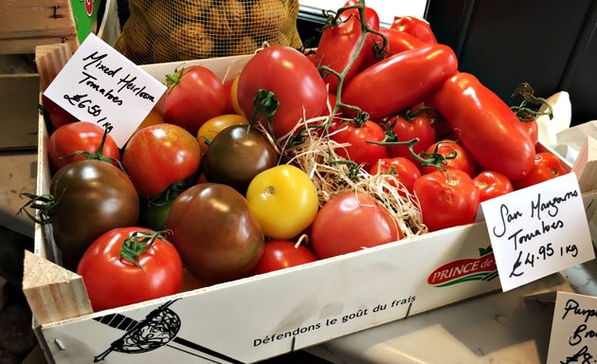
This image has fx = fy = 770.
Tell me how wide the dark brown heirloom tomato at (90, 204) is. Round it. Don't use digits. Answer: Eight centimetres
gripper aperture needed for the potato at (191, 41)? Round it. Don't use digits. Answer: Five centimetres
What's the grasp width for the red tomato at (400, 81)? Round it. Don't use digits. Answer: Five centimetres
